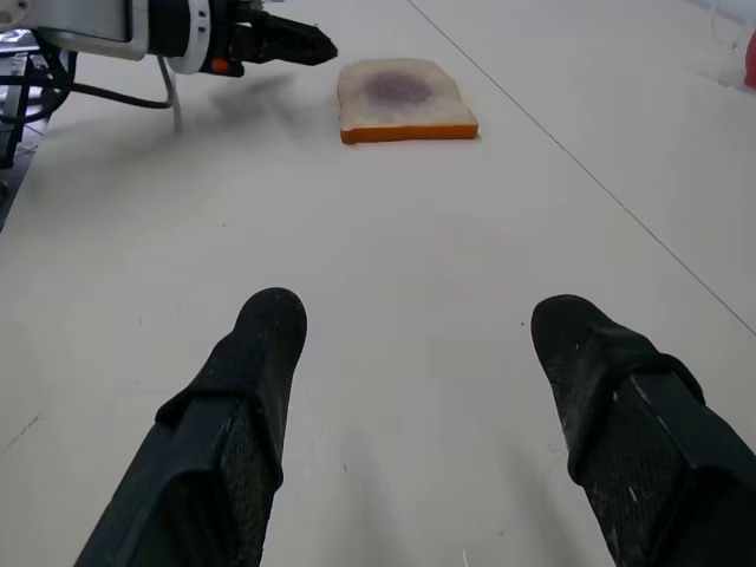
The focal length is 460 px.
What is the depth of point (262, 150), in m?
0.35
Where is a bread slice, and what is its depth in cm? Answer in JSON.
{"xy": [392, 99], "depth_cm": 38.8}
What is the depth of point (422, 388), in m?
0.21
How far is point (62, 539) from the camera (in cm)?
16.7
